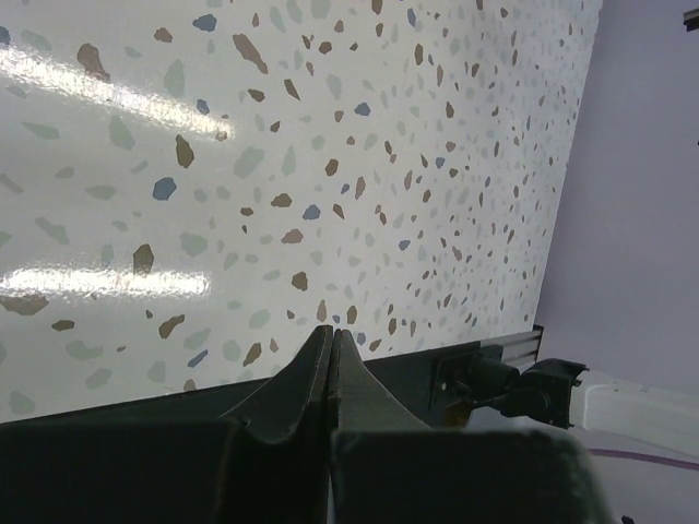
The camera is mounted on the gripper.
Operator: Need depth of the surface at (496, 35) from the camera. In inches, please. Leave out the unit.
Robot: 20
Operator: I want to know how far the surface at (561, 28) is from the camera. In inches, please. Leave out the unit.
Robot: 25
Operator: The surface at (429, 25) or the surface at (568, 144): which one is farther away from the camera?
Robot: surface at (568, 144)
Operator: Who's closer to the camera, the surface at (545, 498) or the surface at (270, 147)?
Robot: surface at (545, 498)
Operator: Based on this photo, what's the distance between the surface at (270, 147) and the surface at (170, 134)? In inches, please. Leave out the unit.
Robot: 3
